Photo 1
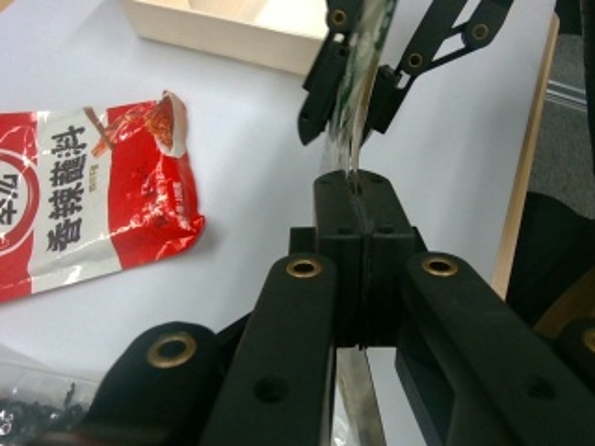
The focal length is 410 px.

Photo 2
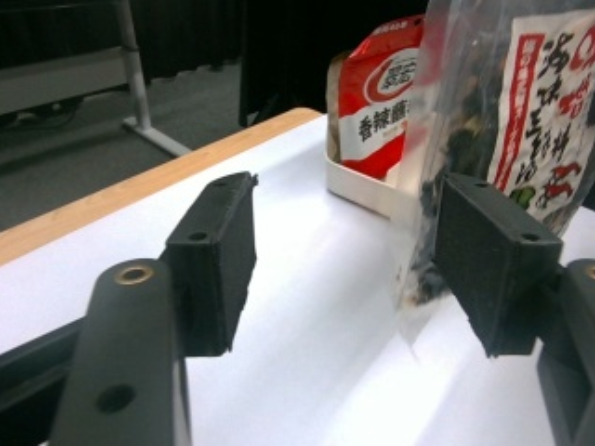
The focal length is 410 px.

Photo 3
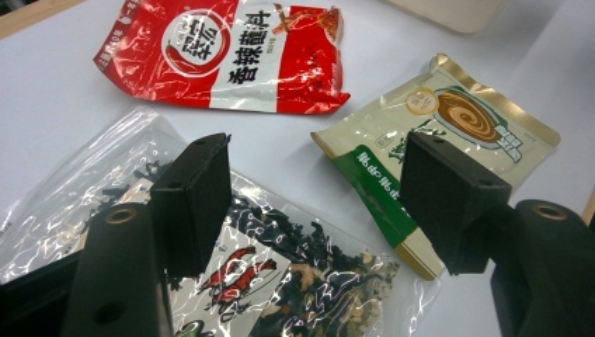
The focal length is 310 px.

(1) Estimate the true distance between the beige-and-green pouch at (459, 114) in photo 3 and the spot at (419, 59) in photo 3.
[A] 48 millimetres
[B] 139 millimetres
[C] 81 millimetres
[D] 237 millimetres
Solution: C
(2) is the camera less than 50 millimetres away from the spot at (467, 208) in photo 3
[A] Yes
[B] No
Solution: B
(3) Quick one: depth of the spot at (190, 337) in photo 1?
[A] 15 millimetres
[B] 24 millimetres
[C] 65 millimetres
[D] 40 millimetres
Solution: C
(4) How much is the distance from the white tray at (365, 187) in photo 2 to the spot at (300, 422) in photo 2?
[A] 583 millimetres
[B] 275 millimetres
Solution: B
